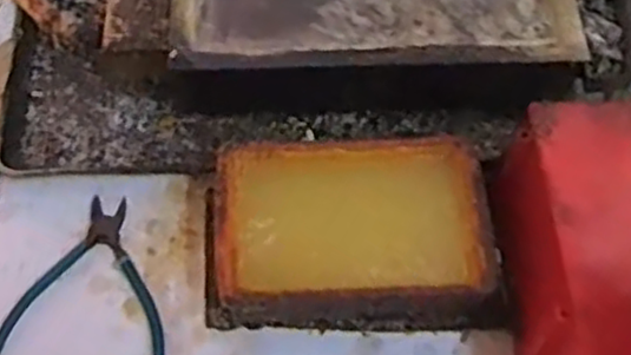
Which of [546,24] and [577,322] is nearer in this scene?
[577,322]

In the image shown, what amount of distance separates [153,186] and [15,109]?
144 millimetres

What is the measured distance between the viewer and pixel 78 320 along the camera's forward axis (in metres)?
0.644

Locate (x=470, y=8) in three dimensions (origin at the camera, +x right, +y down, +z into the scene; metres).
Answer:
(0.131, -0.142, 0.697)

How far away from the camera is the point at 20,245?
2.215 feet

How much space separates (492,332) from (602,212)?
0.131 meters

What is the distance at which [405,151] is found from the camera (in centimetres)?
66.0

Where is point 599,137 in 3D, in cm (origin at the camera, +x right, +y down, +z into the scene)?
(20.7, -2.9, 60.3)

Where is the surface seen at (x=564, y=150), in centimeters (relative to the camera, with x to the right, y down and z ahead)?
(18.0, -2.0, 59.9)

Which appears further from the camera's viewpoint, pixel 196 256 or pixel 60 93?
pixel 60 93

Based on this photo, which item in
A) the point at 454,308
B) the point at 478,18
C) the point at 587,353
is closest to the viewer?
the point at 587,353

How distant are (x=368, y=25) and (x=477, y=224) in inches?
7.48

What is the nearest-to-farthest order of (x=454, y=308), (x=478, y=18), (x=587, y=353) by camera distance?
(x=587, y=353) < (x=454, y=308) < (x=478, y=18)

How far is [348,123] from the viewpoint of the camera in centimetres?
73.2

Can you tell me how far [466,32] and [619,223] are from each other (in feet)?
0.678

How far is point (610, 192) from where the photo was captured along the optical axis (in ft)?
1.913

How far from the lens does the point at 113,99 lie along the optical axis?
745 mm

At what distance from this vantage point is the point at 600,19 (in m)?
0.706

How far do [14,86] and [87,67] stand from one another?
67 mm

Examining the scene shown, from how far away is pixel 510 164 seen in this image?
624mm

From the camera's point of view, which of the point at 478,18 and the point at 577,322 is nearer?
the point at 577,322

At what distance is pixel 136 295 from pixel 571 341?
32.8cm

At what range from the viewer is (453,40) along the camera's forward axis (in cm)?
67.9
